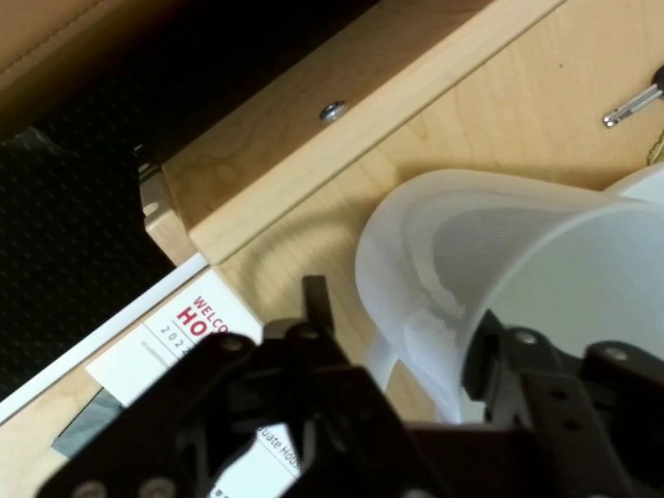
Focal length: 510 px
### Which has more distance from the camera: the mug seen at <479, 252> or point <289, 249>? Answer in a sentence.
Of the two, point <289, 249> and the mug seen at <479, 252>, the farther is point <289, 249>.

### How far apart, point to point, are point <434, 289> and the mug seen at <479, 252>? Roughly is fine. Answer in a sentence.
The straight-line distance between point <434, 289> and the mug seen at <479, 252> is 0.02 metres.

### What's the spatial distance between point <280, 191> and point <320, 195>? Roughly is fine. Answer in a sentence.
Point <280, 191> and point <320, 195> are 0.02 metres apart.

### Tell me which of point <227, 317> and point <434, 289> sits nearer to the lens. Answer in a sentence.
Of point <227, 317> and point <434, 289>, the camera is closer to point <434, 289>.

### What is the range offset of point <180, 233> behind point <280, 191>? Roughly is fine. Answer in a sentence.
Point <180, 233> sits deeper in the scene than point <280, 191>, by 0.05 metres.

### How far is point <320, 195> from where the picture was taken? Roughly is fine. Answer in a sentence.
From where the picture was taken, point <320, 195> is about 0.22 metres away.

